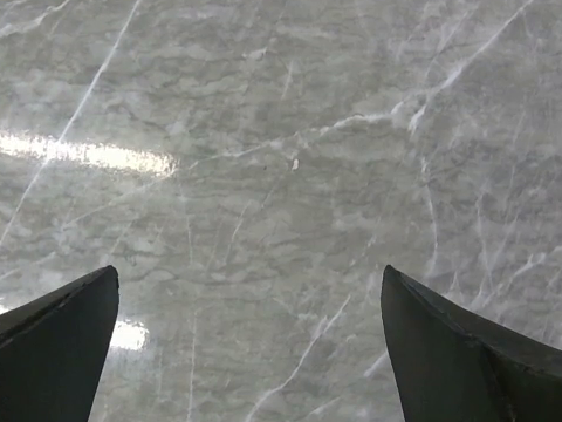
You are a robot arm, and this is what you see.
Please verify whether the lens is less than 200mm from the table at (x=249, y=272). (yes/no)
No.

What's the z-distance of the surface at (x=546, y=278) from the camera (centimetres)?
33.1cm.

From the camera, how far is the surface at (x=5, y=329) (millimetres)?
91mm.

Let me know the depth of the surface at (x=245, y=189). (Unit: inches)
12.9in.

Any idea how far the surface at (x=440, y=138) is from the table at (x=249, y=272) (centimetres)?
16.6cm.

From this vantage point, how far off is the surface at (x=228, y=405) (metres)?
0.319m.

